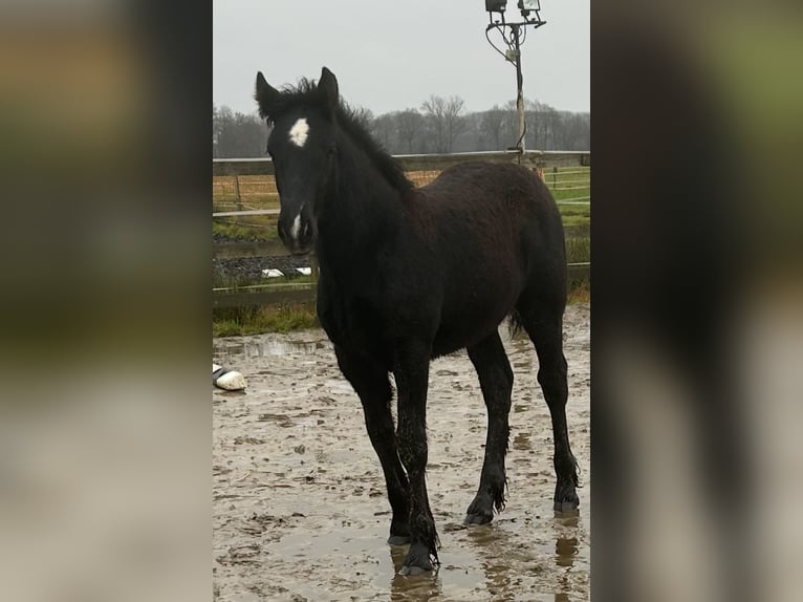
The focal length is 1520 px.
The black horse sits 15.2 feet from the camera.
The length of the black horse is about 5.0 feet.
